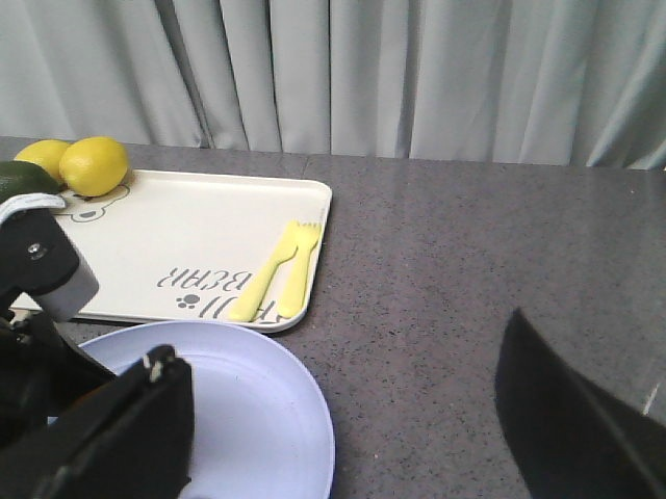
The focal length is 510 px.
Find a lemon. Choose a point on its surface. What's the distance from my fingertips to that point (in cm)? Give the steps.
Where the fingertips would meet: at (342, 378), depth ≈ 11.7 cm
Lemon: at (94, 163), depth ≈ 57.4 cm
Forward = object depth - fingertip depth = 57.4 - 11.7 = 45.7 cm
Right of the fingertips ≈ -26.5 cm
Down from the fingertips ≈ -11.4 cm
Straight-line distance = sqrt(forward^2 + right^2 + down^2) = sqrt(45.7^2 + (-26.5)^2 + (-11.4)^2) = 54.0 cm
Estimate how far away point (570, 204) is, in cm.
61.2
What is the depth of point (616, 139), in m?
0.677
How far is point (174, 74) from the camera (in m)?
0.677
